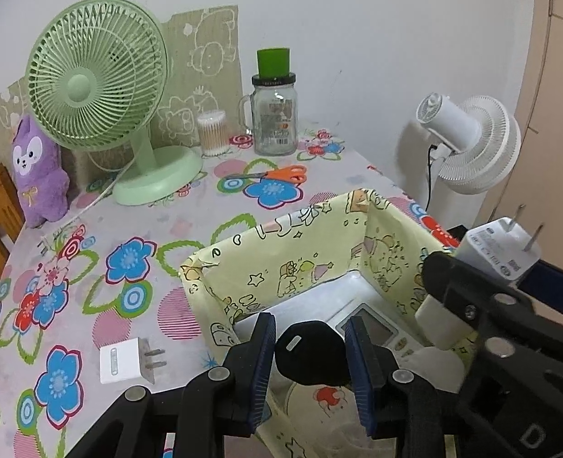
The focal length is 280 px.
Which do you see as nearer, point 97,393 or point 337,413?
point 337,413

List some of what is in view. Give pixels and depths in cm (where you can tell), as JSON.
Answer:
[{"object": "green lid", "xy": [273, 63], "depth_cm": 37.9}, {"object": "screen", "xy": [373, 328]}, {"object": "purple plush toy", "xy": [38, 173]}, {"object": "green desk fan", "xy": [98, 82], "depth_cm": 23.8}, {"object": "open yellow cartoon-print box", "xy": [286, 259], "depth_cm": 20.9}, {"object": "cotton swab tub", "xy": [212, 134], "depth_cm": 47.4}]

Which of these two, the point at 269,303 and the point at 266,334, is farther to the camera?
the point at 269,303

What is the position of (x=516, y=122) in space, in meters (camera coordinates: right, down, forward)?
(0.568, -0.281, 0.472)

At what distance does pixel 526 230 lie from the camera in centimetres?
83.3

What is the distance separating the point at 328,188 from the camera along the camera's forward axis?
39.2cm

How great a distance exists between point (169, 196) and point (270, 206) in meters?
0.168

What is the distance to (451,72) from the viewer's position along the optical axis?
625 mm

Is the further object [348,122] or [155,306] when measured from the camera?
[348,122]

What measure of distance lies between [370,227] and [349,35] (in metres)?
0.518

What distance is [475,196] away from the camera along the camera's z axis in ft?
3.527

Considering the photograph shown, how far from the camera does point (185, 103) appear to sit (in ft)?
1.622

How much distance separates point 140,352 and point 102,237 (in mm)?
227

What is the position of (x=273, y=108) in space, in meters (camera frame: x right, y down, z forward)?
(-0.016, -0.194, 0.421)

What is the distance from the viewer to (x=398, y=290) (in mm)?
208

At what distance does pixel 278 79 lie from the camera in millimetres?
394

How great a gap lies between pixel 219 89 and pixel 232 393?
1.813ft

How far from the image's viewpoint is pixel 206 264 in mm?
174
